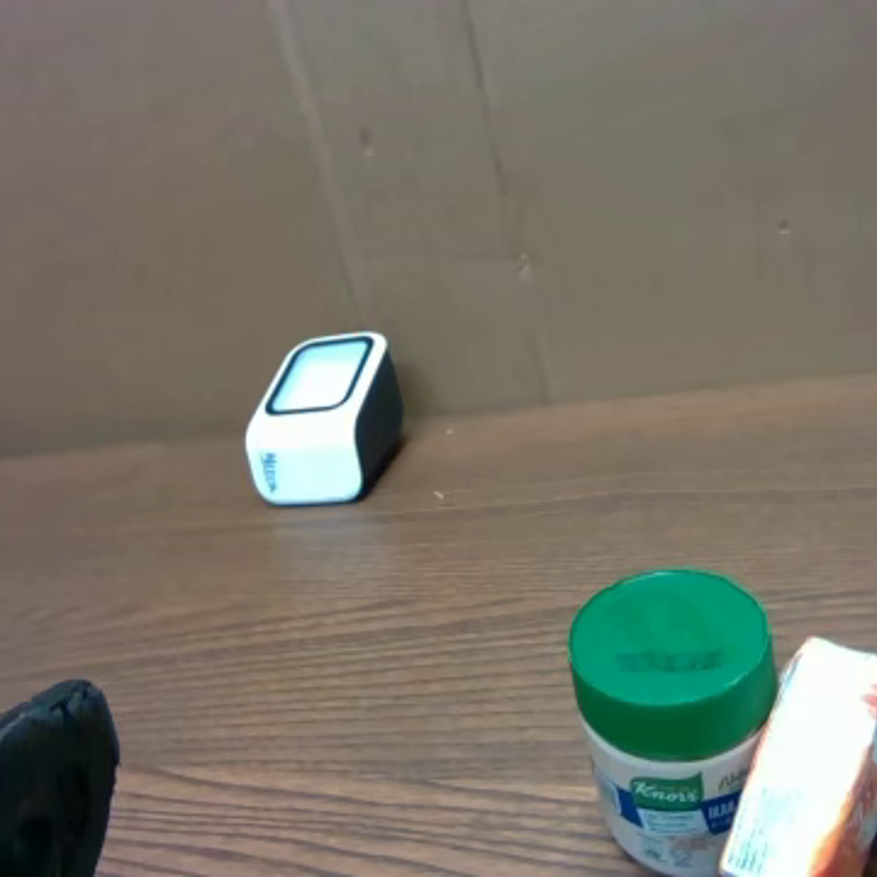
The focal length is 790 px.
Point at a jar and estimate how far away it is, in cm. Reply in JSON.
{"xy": [671, 632], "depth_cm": 25.4}
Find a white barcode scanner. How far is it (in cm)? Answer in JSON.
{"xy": [325, 429], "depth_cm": 55.4}
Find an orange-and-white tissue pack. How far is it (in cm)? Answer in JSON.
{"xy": [812, 800], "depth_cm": 22.1}
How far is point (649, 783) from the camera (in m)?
0.242
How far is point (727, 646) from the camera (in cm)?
24.4
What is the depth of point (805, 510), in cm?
44.2
